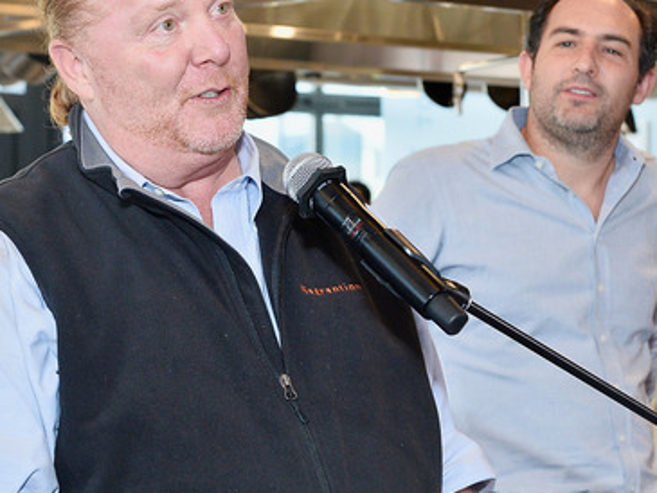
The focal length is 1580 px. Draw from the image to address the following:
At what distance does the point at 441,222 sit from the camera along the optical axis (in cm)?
240

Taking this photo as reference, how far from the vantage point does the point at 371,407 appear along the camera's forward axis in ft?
4.83

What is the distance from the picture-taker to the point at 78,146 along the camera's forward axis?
1467 mm

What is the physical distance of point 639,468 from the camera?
7.70 ft

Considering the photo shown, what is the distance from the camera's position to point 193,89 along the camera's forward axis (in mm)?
1427

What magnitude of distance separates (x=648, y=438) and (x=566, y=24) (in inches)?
25.4

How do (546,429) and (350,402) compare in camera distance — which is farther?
(546,429)

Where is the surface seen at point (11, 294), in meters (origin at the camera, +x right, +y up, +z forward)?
(-0.27, -0.04, 1.33)

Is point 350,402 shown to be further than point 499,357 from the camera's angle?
No

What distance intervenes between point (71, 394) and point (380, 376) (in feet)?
1.05

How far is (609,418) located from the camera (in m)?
2.36

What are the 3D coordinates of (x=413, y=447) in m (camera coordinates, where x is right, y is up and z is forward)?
(0.08, -0.19, 1.52)

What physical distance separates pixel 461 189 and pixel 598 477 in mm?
476

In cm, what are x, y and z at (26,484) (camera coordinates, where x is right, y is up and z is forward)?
(-25, -20, 130)

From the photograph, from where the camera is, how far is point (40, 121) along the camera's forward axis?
9.26 m

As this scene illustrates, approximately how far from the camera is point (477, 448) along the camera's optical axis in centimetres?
167

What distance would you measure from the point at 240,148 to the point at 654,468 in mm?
1112

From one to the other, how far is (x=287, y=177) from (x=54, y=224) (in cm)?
22

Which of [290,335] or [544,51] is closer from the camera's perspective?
[290,335]

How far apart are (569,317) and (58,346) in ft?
3.90

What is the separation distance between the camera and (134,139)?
146 cm
